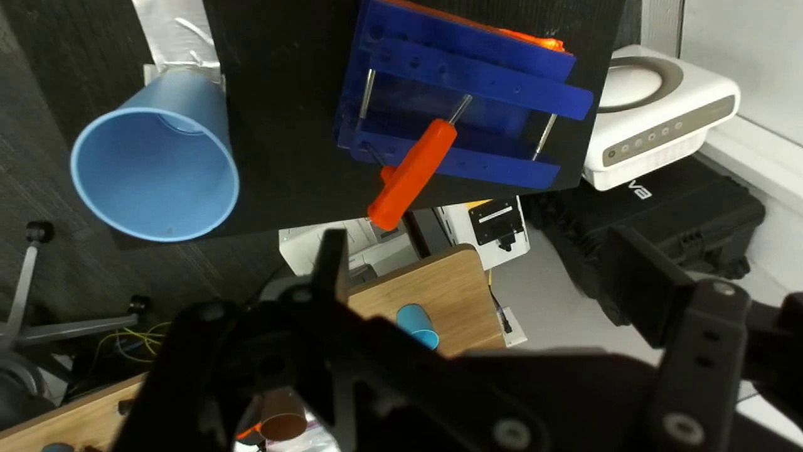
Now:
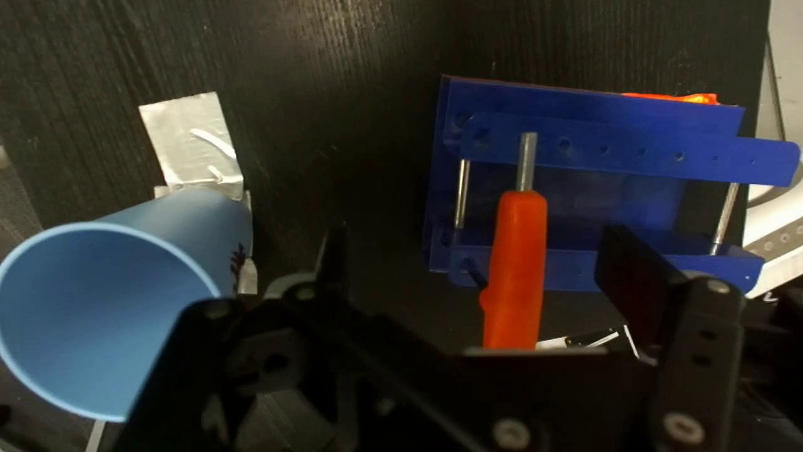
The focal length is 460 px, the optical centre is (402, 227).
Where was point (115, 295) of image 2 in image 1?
[133, 154]
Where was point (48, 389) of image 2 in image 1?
[116, 216]
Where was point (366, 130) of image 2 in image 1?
[322, 33]
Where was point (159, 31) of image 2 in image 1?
out of view
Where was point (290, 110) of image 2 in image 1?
[260, 10]
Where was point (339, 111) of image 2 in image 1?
[301, 15]
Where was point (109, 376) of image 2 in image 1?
[151, 210]
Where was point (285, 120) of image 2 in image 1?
[256, 18]
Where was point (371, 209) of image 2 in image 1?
[322, 97]
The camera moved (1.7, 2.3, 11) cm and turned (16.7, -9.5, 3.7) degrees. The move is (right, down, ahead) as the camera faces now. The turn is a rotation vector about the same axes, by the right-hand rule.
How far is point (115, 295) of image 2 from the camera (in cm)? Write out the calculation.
In image 1: (133, 154)
Lens distortion: small
Without the rotation = (133, 154) rotated by (-16.7, 9.5, -3.7) degrees = (227, 304)
Parallax in x = 227 - 115 = 112 px
Pixels from centre = 227 - 402 = -175 px
Depth = (focal length * move right - pixels from centre * move ahead) / parallax = (460 * 1.7 - (-175) * 11) / 112 = (782 - (-1925)) / 112 = 2707 / 112 = 24.2 cm
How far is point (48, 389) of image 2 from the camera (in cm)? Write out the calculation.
In image 1: (116, 216)
Lens distortion: small
Without the rotation = (116, 216) rotated by (-16.7, 9.5, -3.7) degrees = (208, 364)
Parallax in x = 208 - 48 = 160 px
Pixels from centre = 208 - 402 = -194 px
Depth = (focal length * move right - pixels from centre * move ahead) / parallax = (460 * 1.7 - (-194) * 11) / 160 = (782 - (-2134)) / 160 = 2916 / 160 = 18.2 cm
